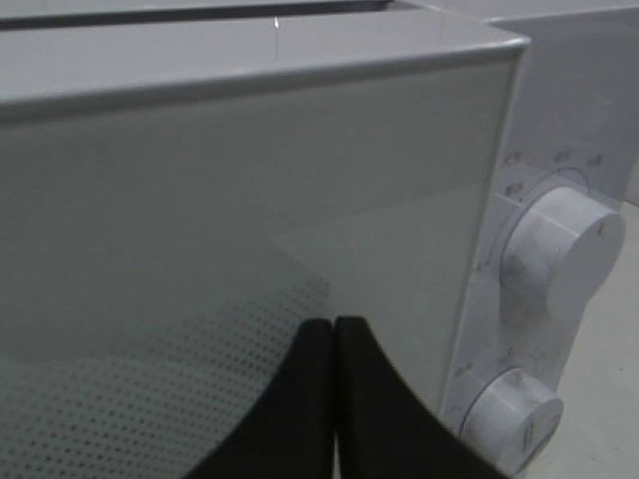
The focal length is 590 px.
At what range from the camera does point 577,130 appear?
20.4cm

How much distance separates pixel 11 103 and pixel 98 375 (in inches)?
1.89

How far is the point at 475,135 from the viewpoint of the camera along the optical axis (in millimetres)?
133

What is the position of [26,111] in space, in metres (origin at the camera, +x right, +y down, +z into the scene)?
(-0.039, -0.017, 0.079)

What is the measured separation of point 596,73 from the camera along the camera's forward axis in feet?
0.641

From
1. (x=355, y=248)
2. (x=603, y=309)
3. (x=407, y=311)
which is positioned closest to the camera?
(x=355, y=248)

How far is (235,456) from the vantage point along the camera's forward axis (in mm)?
74

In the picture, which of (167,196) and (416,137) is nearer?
(167,196)

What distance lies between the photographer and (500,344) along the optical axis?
238 mm

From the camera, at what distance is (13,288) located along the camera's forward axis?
8.8 centimetres

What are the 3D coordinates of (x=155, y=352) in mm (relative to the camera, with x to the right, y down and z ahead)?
(-29, 20, 107)

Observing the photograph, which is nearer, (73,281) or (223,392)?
(73,281)

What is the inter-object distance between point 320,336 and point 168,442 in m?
0.039

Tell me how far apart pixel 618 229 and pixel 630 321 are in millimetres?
296

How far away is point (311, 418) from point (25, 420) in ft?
0.162

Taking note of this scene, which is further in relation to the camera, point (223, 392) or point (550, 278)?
point (550, 278)

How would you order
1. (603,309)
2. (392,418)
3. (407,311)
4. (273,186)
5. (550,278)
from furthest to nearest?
(603,309)
(550,278)
(407,311)
(273,186)
(392,418)

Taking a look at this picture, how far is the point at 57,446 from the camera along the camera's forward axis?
0.341 ft

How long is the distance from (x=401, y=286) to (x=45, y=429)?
80 millimetres

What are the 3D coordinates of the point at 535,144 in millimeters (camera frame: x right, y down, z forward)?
(71, -31, 192)

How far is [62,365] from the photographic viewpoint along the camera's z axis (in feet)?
0.321

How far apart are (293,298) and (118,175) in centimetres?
4.6

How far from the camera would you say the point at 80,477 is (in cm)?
11.0
